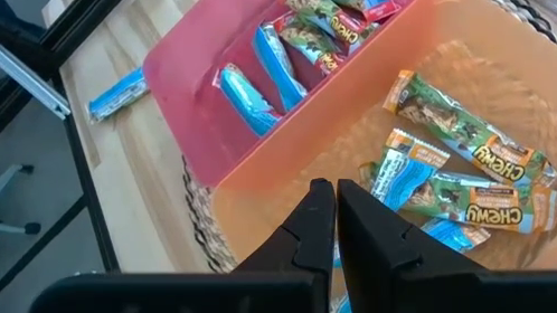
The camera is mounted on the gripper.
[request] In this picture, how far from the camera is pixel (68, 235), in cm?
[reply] 184.0 centimeters
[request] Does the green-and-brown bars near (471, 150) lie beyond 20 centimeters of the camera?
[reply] yes
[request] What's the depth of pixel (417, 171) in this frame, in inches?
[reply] 9.5 inches
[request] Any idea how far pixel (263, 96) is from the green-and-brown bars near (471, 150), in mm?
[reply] 204 millimeters
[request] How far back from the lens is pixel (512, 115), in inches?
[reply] 10.3 inches
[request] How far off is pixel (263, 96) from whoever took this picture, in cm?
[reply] 37.2 centimeters
